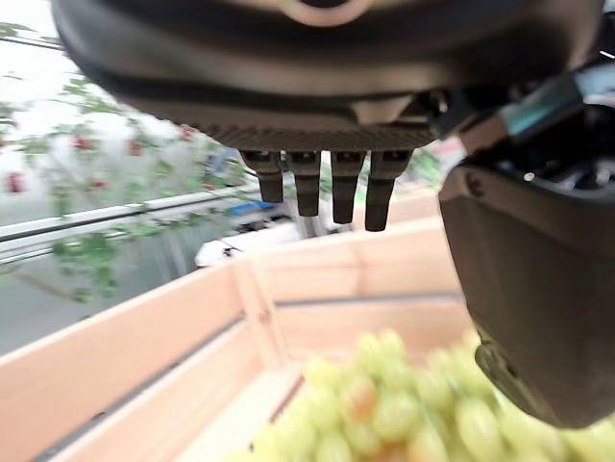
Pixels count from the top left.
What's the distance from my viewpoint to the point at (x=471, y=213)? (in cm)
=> 6
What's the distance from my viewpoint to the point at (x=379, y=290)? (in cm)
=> 27
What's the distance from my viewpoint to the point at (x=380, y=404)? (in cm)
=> 15
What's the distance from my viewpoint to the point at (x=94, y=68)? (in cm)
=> 5
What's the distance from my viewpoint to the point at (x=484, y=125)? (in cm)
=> 6
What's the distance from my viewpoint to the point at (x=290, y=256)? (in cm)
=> 31
